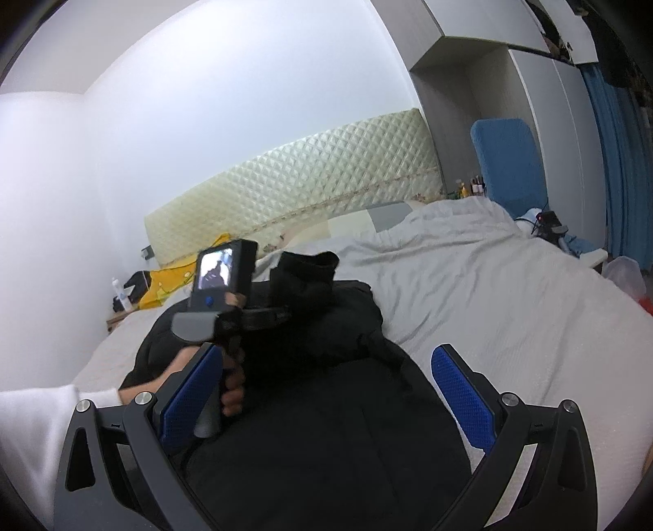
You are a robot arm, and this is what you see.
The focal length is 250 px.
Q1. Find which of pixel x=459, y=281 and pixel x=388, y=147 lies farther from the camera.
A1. Pixel x=388, y=147 lies farther out.

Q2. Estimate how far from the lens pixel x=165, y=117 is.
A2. About 41.7 inches.

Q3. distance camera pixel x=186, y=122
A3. Close to 42.6 inches.

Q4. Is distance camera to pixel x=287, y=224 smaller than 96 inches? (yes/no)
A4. yes

